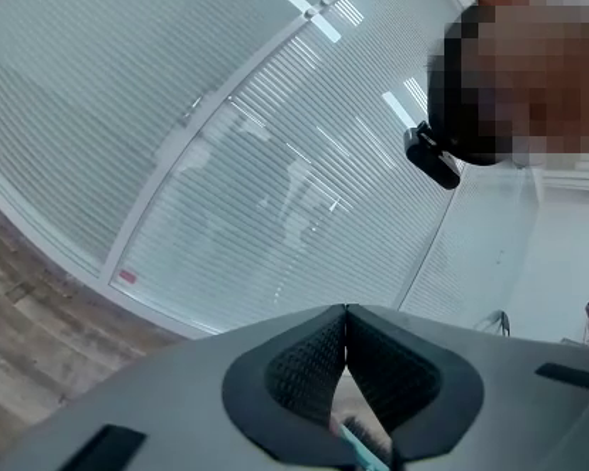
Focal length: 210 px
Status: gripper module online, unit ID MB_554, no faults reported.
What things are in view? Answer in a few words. Gripper fingers, glass panels with blinds, wooden floor, a person with a blurred face, a teal item with dark bristles
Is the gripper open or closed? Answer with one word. Closed
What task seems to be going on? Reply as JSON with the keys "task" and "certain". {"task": "possibly handling a teal item with dark bristles, like a brush", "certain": false}
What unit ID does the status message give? MB_554
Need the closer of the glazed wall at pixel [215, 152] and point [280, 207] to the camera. The glazed wall at pixel [215, 152]
